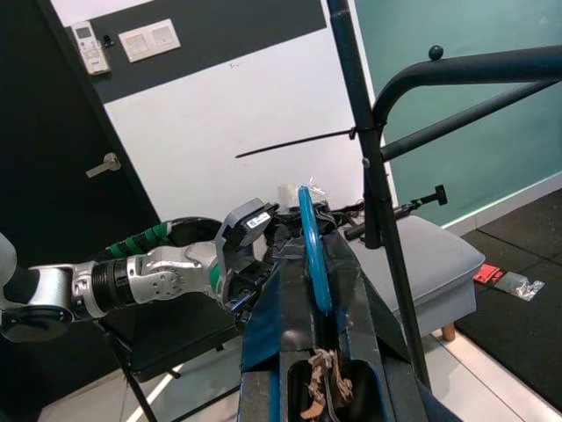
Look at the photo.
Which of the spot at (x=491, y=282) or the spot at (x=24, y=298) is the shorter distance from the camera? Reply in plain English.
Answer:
For the spot at (x=491, y=282) versus the spot at (x=24, y=298), closer to the camera is the spot at (x=24, y=298).
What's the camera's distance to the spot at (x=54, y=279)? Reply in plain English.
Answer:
The scene depth at the spot at (x=54, y=279) is 386 mm.
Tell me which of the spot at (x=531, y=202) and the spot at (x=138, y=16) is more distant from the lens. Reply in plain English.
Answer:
Measured from the camera, the farther of the spot at (x=531, y=202) and the spot at (x=138, y=16) is the spot at (x=531, y=202).
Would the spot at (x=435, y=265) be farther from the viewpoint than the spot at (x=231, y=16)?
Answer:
Nope
